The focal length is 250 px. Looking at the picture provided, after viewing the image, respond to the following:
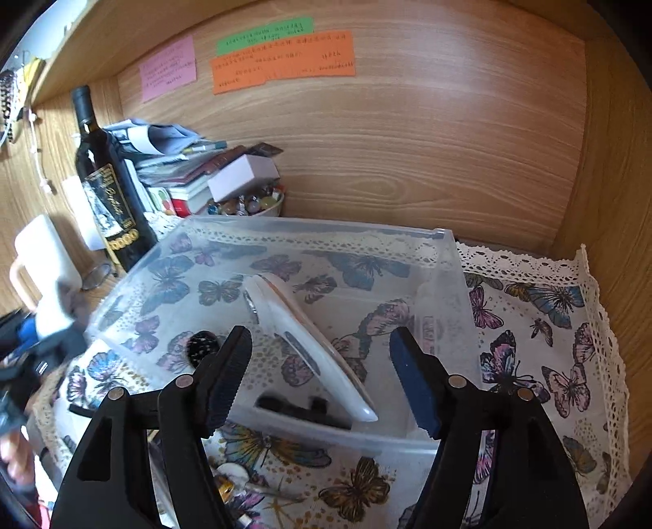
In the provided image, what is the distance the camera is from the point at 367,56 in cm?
20.8

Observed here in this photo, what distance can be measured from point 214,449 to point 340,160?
33.7 cm

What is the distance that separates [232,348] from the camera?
0.090 metres

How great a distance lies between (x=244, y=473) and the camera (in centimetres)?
11.8

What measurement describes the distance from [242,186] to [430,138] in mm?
240

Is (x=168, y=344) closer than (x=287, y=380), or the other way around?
(x=287, y=380)

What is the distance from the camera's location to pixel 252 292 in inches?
7.58

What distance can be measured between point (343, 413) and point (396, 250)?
18.5 cm

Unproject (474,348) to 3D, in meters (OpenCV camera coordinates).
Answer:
(0.077, 0.039, 0.104)

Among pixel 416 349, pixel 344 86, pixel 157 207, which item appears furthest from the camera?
pixel 157 207

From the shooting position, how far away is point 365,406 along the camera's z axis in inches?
5.17

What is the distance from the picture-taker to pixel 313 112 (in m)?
0.275

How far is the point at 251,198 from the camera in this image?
0.307m

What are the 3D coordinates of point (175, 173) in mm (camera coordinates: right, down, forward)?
(-181, -120, 263)

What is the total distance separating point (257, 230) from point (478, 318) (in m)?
0.258

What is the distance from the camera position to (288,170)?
338 mm

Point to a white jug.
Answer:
(44, 268)

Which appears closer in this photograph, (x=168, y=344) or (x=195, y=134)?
(x=168, y=344)
